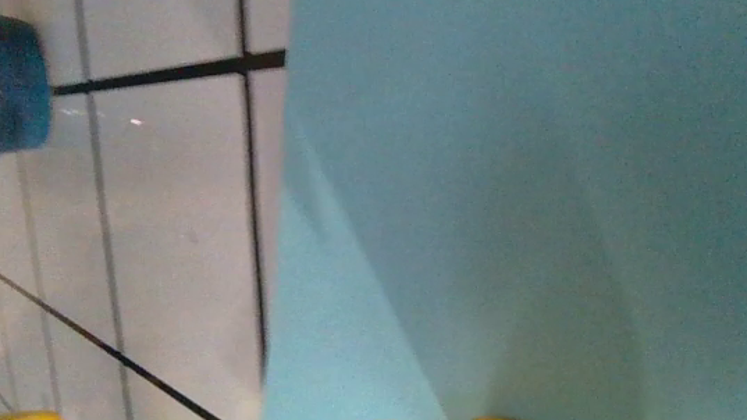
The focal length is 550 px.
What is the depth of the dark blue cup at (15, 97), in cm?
20.9
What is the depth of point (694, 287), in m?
0.07
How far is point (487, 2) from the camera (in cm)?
8.1
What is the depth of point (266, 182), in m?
0.13
